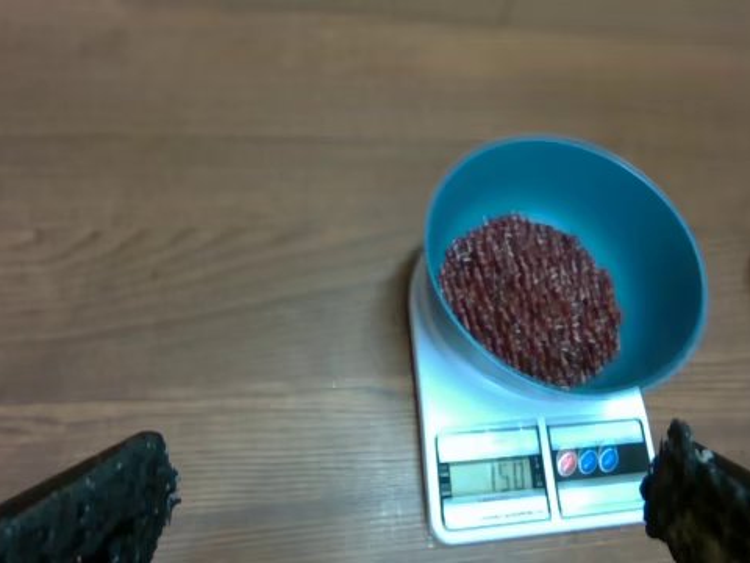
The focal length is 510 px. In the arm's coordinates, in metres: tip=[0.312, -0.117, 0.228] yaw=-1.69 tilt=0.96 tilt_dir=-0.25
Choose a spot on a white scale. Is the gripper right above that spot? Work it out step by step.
White scale: at (536, 451)
Going straight down, the gripper lands at: (345, 525)
Offset right in the image: about 0.116 m
Offset up in the image: about 0.043 m
Image right, in the arm's axes = (cos(yaw), sin(yaw)) = (cos(-1.69), sin(-1.69)) = (-0.119, -0.993)
Image up, in the arm's axes = (-sin(yaw), cos(yaw)) = (0.993, -0.119)
Move = offset right * image right + offset up * image up = 0.116 * (-0.119, -0.993) + 0.043 * (0.993, -0.119) = (0.029, -0.120) m
New position = tip + move = (0.312, -0.117) + (0.029, -0.120) = (0.341, -0.237) m
Length of the move = sqrt(0.029^2 + (-0.120)^2) = 0.123 m
Lined up (within 0.02 m)? 0.123 >= 0.02, so no
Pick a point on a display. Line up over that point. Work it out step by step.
Display: at (499, 476)
Going straight down, the gripper lands at: (345, 525)
Offset right in the image: about 0.090 m
Offset up in the image: about 0.028 m
Image right, in the arm's axes = (cos(yaw), sin(yaw)) = (cos(-1.69), sin(-1.69)) = (-0.119, -0.993)
Image up, in the arm's axes = (-sin(yaw), cos(yaw)) = (0.993, -0.119)
Move = offset right * image right + offset up * image up = 0.090 * (-0.119, -0.993) + 0.028 * (0.993, -0.119) = (0.017, -0.093) m
New position = tip + move = (0.312, -0.117) + (0.017, -0.093) = (0.329, -0.210) m
Length of the move = sqrt(0.017^2 + (-0.093)^2) = 0.095 m
Already lined up (within 0.02 m)? 0.095 >= 0.02, so no
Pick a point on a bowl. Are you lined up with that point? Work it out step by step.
Bowl: at (550, 179)
Going straight down, the gripper lands at: (345, 525)
Offset right in the image: about 0.120 m
Offset up in the image: about 0.213 m
Image right, in the arm's axes = (cos(yaw), sin(yaw)) = (cos(-1.69), sin(-1.69)) = (-0.119, -0.993)
Image up, in the arm's axes = (-sin(yaw), cos(yaw)) = (0.993, -0.119)
Move = offset right * image right + offset up * image up = 0.120 * (-0.119, -0.993) + 0.213 * (0.993, -0.119) = (0.197, -0.145) m
New position = tip + move = (0.312, -0.117) + (0.197, -0.145) = (0.509, -0.262) m
Length of the move = sqrt(0.197^2 + (-0.145)^2) = 0.245 m
Lined up (within 0.02 m)? 0.245 >= 0.02, so no
